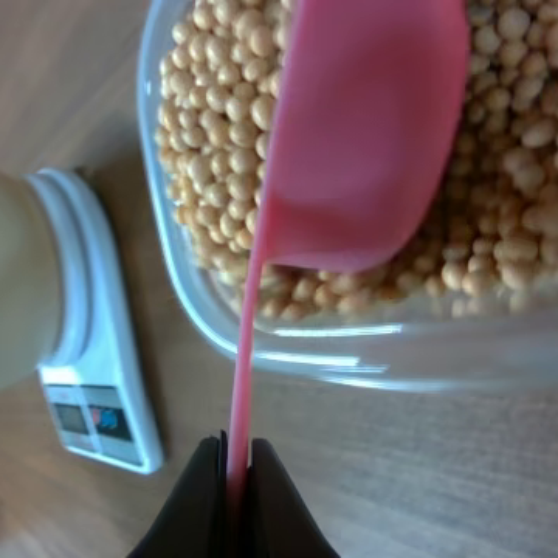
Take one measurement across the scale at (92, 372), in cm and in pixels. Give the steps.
Actual size ≈ 21.2 cm
Opposite edges: (45, 169), (112, 464)
Size in the image = sqrt((112 - 45)^2 + (464 - 169)^2) = 303 px
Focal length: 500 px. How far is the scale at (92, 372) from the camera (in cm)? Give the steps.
Depth = focal length * actual size / size in the image = 500 * 21.2 / 303 = 35.0 cm
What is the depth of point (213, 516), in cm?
6.5
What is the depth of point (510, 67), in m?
0.108
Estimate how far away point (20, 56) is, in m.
0.430
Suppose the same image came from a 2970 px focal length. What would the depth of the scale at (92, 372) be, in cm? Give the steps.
Depth = focal length * actual size / size in the image = 2970 * 21.2 / 303 = 207.8 cm
